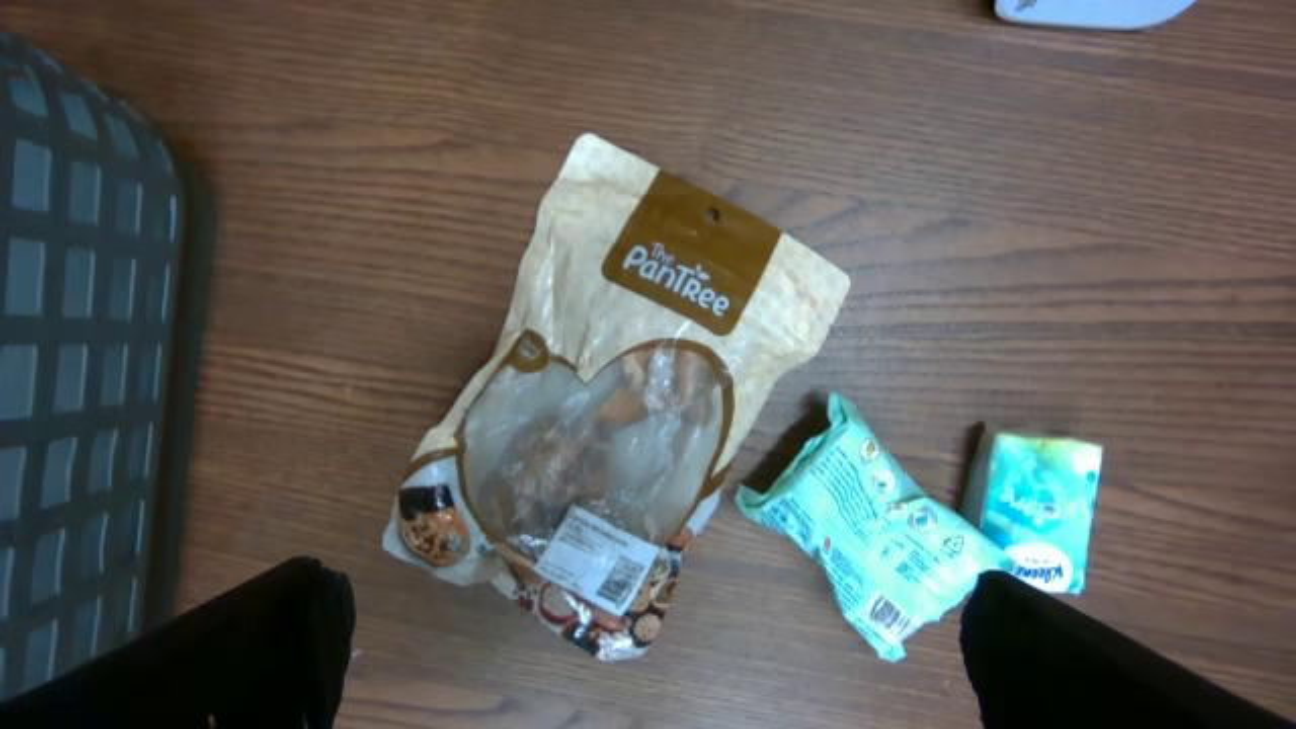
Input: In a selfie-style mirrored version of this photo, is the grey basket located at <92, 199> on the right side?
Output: Yes
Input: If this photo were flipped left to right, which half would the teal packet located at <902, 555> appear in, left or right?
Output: Left
